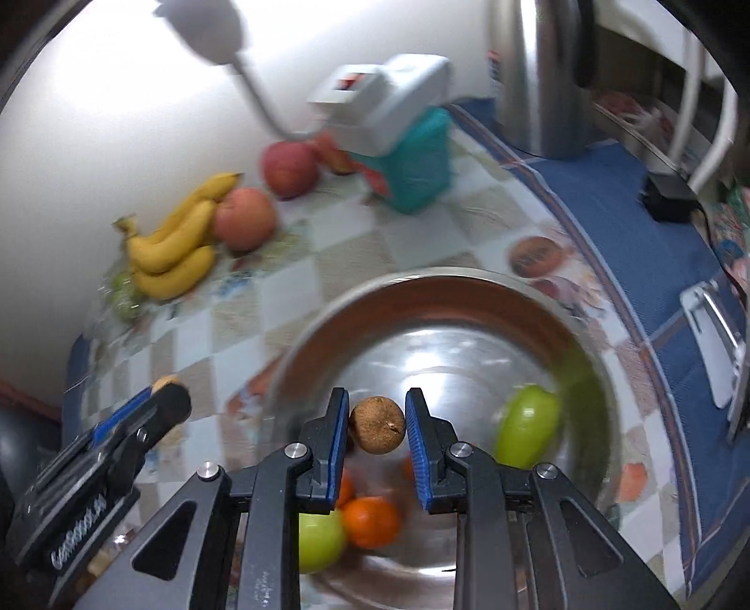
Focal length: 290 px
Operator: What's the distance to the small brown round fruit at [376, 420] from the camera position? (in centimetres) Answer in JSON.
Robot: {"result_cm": 11.4}
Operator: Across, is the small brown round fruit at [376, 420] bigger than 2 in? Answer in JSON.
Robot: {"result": false}
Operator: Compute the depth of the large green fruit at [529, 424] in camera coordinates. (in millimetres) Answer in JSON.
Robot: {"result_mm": 135}
